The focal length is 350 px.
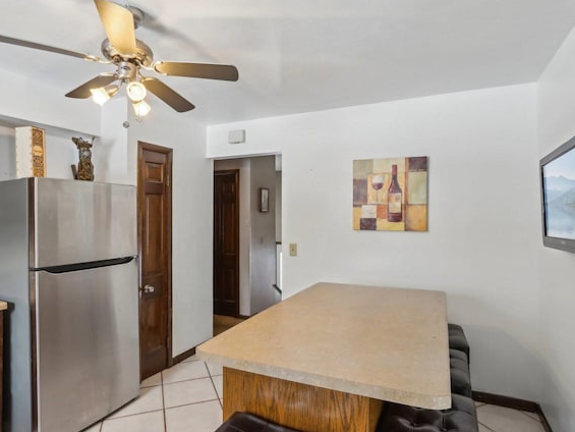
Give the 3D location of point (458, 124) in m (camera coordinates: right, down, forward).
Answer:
(1.33, -0.71, 2.73)

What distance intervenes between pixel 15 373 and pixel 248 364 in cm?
182

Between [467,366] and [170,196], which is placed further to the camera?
[170,196]

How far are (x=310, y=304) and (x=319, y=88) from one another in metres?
1.59

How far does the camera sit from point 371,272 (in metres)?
3.01

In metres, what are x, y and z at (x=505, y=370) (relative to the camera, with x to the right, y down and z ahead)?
(1.61, 1.14, 2.59)

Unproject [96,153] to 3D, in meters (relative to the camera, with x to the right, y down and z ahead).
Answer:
(-1.65, -0.54, 3.08)

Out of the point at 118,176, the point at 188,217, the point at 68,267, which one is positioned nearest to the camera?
the point at 68,267

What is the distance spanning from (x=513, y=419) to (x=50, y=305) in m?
3.14

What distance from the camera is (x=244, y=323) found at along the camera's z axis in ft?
5.68

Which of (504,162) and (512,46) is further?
(504,162)

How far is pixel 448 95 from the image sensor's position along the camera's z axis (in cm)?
276

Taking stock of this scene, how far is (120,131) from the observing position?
9.70 ft

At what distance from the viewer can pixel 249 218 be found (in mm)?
4726

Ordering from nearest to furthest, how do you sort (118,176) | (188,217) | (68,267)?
(68,267)
(118,176)
(188,217)

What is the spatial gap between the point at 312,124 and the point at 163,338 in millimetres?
2434

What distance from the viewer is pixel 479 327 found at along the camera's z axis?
2.65 meters

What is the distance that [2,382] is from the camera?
85.4 inches

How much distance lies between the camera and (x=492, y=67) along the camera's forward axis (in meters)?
2.28

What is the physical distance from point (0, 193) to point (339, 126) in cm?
253

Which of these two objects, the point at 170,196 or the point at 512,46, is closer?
the point at 512,46

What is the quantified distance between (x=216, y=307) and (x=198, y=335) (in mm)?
1202

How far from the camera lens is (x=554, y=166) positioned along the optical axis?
1.84 metres
